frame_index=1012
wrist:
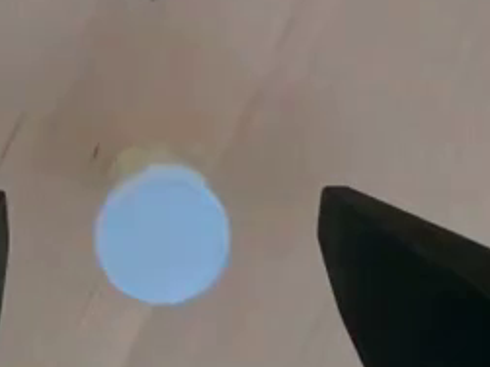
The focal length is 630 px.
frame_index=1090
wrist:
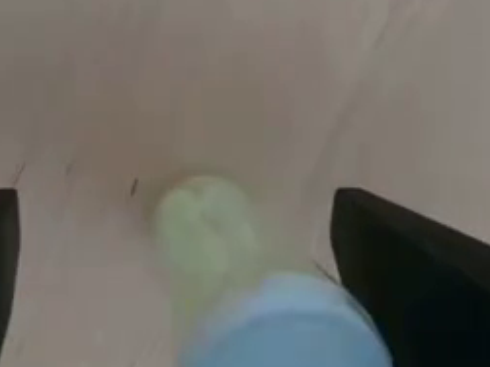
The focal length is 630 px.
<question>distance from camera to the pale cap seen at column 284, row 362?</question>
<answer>approximately 3.2 inches</answer>
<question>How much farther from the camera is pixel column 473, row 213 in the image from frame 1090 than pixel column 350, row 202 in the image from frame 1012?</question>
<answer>2.0 inches</answer>
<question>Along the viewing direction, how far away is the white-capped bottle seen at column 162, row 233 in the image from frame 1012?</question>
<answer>approximately 4.9 inches</answer>
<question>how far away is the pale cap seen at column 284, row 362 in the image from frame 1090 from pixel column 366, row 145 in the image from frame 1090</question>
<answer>approximately 2.9 inches</answer>
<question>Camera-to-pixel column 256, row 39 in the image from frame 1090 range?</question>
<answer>approximately 5.2 inches</answer>
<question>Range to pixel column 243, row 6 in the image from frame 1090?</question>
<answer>approximately 5.1 inches</answer>
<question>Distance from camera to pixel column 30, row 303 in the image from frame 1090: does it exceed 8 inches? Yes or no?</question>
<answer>no</answer>
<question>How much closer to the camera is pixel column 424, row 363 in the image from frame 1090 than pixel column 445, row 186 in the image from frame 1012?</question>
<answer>4.5 inches</answer>
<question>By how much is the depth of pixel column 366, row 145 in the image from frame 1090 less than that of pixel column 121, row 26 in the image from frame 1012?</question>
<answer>1.1 inches</answer>
